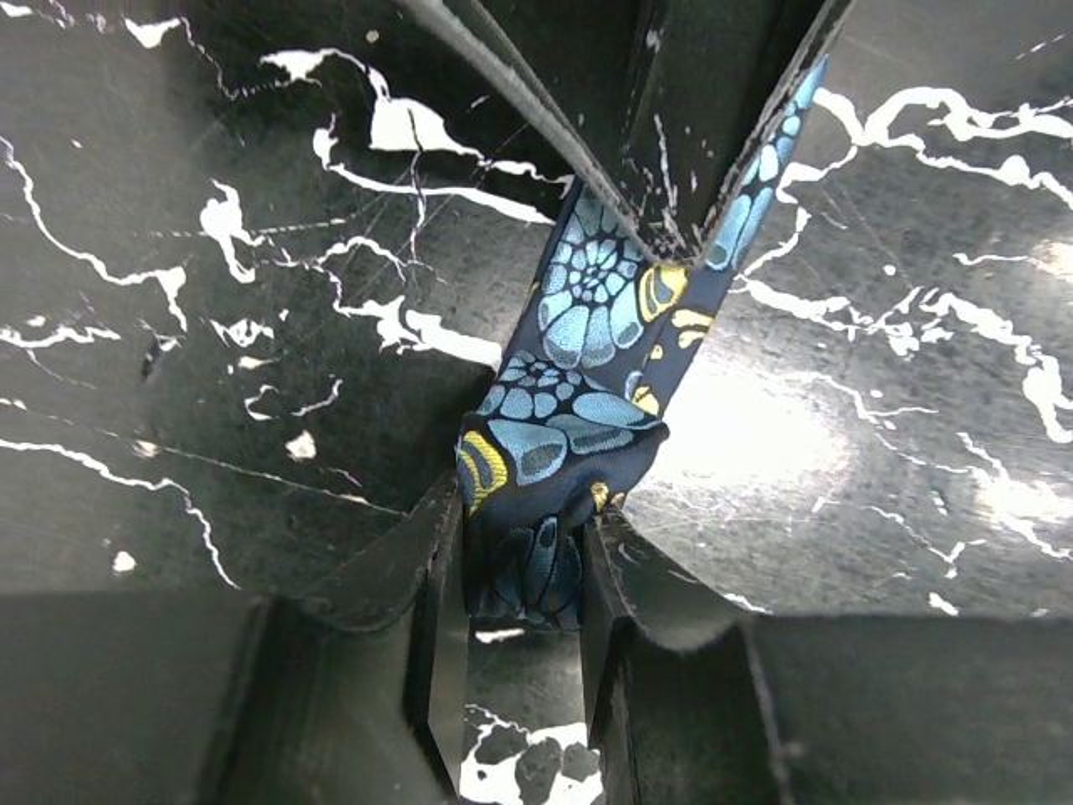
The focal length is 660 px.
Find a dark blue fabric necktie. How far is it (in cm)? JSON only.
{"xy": [567, 431], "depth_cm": 11.9}
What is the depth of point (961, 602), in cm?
16.7
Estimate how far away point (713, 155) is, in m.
0.116
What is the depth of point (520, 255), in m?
0.158
